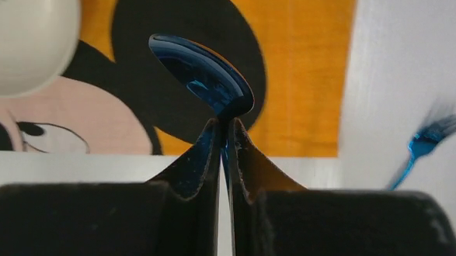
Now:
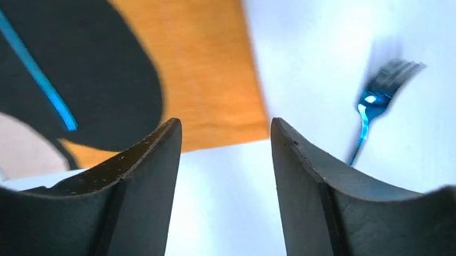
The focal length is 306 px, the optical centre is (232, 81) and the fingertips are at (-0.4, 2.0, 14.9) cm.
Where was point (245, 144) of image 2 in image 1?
[315, 158]
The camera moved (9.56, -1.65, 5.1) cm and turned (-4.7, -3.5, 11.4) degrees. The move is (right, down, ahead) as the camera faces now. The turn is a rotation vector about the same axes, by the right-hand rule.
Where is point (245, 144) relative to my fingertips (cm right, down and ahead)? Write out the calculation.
In image 1: (315, 158)
Lens distortion: small
Corrected for the turn = (315, 158) rotated by (4.7, 3.5, -11.4) degrees = (345, 113)
Shift in x = 345 − 245 = 100 px
Pixels from centre = 345 − 232 = 113 px
Depth = (focal length × move right − pixels from centre × move ahead) ÷ shift = (306 × 9.56 − 113 × 5.1) ÷ 100 = (2925.36 − 576.3) ÷ 100 = 2349.06 ÷ 100 = 23.5 cm
Right of the camera = (x − centre x) × depth ÷ focal length = (245 − 232) × 23.5 ÷ 306 = 1.0 cm
Down from the camera = (y − centre y) × depth ÷ focal length = (144 − 81) × 23.5 ÷ 306 = 4.8 cm
From the fingertips = (right, down, depth) − fingertips = (1.0, 4.8, 23.5) − (-0.4, 2.0, 14.9) = (1.4, 2.8, 8.6) cm
Is that point where the fingertips would close? no
